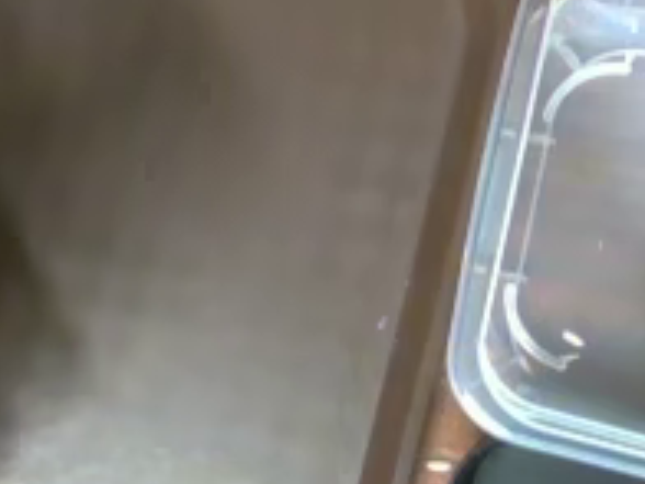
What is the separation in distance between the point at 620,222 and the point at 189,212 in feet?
0.466

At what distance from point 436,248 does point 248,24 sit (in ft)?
0.335

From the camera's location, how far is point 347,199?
0.376 m

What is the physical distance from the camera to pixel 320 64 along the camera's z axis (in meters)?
0.379

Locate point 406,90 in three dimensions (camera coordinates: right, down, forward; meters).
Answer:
(0.027, -0.052, 0.377)

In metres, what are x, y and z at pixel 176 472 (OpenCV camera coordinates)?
(-0.052, 0.081, 0.376)

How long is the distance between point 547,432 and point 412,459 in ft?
0.143

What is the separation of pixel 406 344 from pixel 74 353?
11.7 centimetres

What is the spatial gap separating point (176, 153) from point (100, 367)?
82 mm

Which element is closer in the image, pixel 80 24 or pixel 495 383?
pixel 495 383

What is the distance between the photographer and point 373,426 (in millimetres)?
371

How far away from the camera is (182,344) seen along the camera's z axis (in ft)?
1.240

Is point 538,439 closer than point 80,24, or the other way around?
point 538,439

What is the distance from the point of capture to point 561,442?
0.359 m

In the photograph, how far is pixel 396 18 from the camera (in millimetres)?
378

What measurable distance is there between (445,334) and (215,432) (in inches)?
3.35

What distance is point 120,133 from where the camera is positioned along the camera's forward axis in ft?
1.258

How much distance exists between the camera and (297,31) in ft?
1.249

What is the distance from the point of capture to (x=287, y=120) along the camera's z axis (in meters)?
0.379

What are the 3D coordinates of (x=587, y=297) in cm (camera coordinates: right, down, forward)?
(8.3, 1.8, 36.9)
